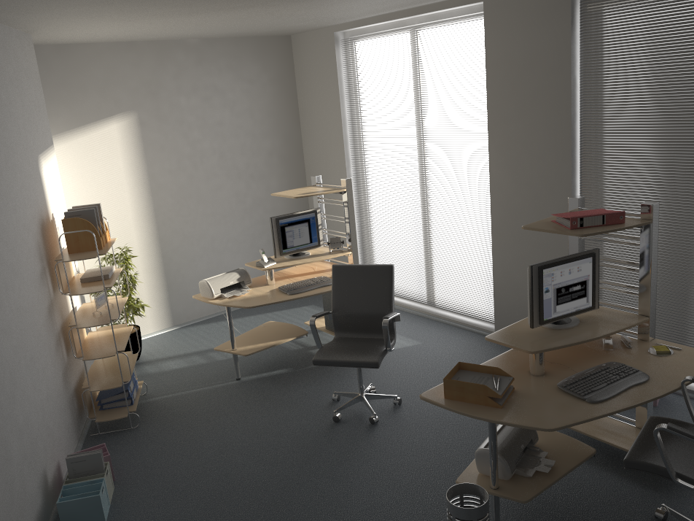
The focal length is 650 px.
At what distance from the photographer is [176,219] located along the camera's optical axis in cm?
685

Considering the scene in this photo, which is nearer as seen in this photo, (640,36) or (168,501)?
(168,501)

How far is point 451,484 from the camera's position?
12.8 feet

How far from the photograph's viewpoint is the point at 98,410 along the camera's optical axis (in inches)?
196

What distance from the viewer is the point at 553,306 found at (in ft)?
12.3

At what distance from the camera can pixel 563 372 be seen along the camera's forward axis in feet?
11.8

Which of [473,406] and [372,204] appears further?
[372,204]

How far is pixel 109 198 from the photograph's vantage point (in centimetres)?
638

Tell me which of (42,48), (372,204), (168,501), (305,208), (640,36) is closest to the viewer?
(168,501)

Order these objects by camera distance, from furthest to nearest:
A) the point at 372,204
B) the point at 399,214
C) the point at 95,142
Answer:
the point at 372,204 → the point at 399,214 → the point at 95,142

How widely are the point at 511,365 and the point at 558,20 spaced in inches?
105

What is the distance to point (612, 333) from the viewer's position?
3684 mm

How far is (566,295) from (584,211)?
517 mm

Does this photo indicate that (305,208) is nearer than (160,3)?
No

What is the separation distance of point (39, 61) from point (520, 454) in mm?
5211

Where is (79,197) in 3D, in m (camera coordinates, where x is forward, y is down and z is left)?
(6.20, -0.61, 2.58)

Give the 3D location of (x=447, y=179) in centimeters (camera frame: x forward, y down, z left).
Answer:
(627, -79, -98)

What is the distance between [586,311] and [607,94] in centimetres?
178

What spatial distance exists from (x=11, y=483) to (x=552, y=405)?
9.27 ft

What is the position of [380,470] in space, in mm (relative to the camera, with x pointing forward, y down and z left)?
(4121, 1331, -215)

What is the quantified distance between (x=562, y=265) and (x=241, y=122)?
4.49m

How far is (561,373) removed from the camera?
3587mm

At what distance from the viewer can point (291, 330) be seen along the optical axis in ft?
19.2
